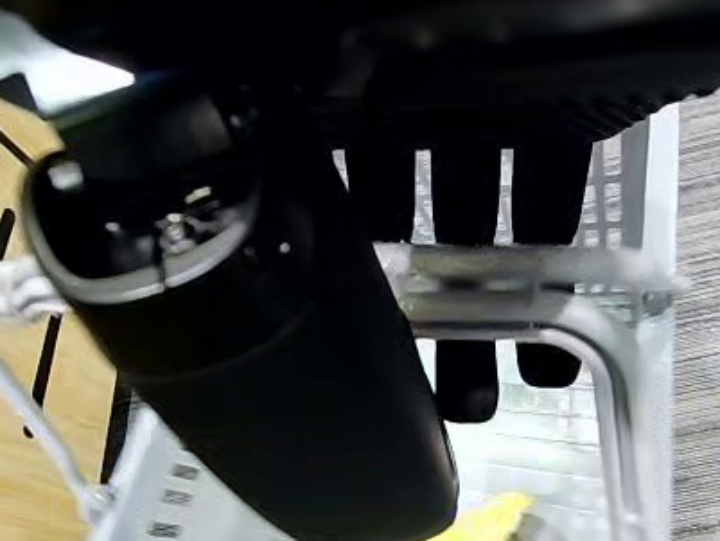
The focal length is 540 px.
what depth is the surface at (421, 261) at 9.2 cm.
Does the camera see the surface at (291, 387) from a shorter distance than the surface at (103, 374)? Yes.
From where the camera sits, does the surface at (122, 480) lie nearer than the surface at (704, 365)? Yes.
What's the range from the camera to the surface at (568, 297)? 8.9 cm.
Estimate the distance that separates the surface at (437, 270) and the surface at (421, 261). 0.3 cm.
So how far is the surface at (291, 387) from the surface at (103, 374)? 78.9 cm.
